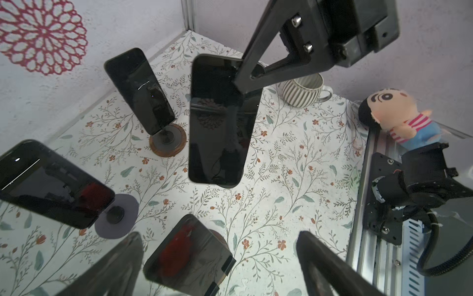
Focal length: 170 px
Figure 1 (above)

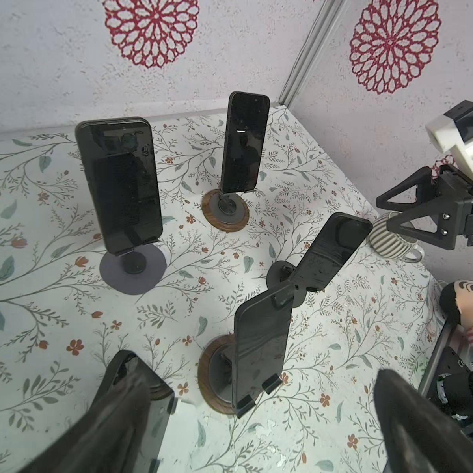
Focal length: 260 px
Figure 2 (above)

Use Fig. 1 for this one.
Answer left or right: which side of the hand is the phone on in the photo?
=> left
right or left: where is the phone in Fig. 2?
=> left
